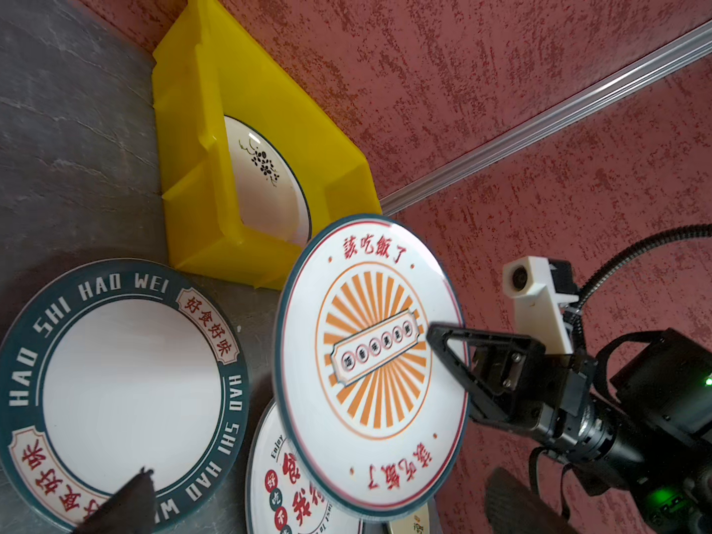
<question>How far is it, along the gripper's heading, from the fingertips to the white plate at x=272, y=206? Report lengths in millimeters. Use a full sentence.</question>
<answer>The approach depth from the fingertips to the white plate at x=272, y=206 is about 365 millimeters.</answer>
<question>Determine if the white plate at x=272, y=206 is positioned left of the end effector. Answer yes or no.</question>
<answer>yes</answer>
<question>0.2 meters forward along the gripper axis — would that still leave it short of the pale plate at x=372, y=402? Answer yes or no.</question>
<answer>no</answer>
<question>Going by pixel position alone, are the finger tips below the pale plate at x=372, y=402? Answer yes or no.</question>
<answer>Yes.</answer>
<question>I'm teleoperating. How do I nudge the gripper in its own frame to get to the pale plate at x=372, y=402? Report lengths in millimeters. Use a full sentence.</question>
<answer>Using the gripper's own axes, the move from the fingertips to the pale plate at x=372, y=402 is 34 millimeters right, 69 millimeters down and 105 millimeters forward.</answer>
